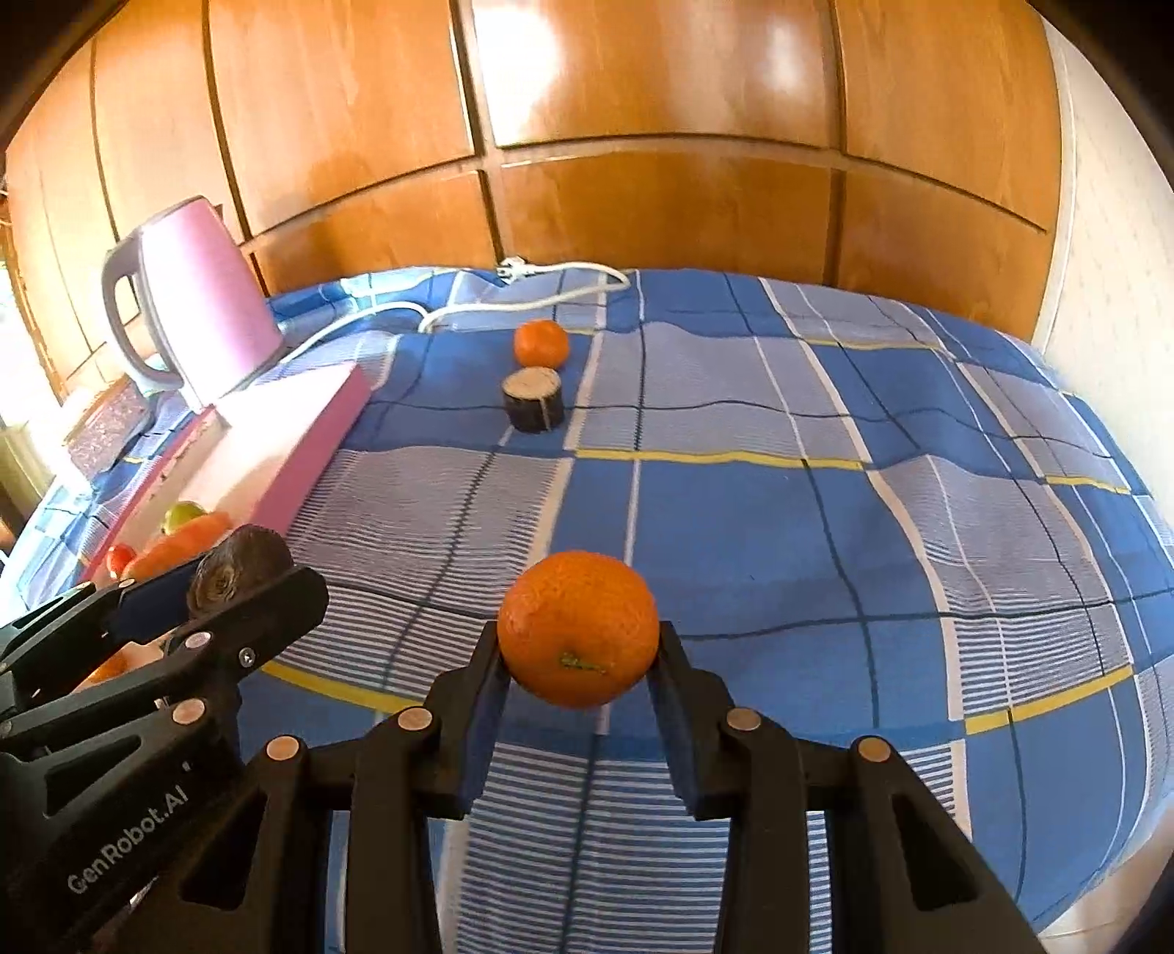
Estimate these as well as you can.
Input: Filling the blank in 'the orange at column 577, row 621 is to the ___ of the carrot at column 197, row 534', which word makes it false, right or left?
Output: left
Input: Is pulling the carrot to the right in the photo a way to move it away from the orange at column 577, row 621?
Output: no
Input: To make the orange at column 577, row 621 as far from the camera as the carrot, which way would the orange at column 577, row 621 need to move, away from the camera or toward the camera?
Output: away from the camera
